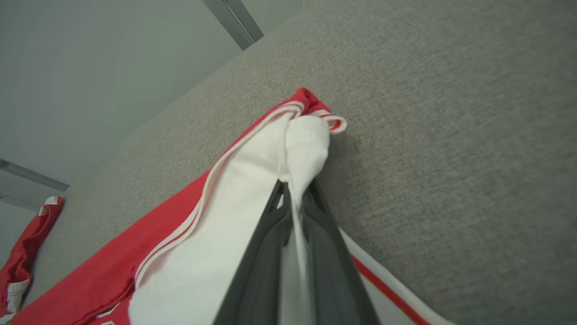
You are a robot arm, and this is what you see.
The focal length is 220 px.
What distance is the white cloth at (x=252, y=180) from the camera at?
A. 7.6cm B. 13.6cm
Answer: B.
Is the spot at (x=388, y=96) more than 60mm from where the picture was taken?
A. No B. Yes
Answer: B.
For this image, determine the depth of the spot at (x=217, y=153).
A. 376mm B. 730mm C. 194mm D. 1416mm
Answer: C.
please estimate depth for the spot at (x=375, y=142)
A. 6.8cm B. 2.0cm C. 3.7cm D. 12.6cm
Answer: D.
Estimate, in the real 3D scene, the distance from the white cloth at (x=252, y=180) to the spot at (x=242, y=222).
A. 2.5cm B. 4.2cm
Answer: A.
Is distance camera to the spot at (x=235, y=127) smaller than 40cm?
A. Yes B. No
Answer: A.
